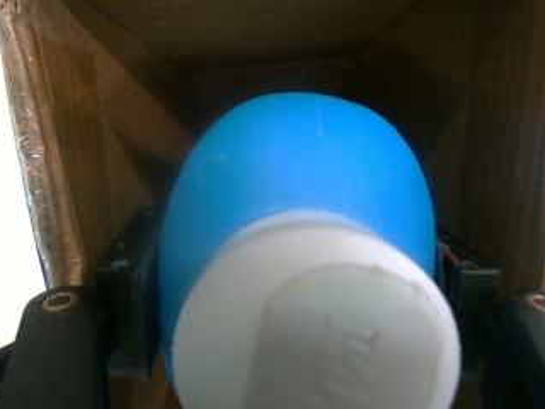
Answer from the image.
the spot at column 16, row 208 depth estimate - 25.3 centimetres
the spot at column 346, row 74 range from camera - 23.6 centimetres
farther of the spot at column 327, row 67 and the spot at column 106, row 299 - the spot at column 327, row 67
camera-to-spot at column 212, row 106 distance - 23.5 centimetres
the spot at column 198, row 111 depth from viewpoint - 23.5 centimetres
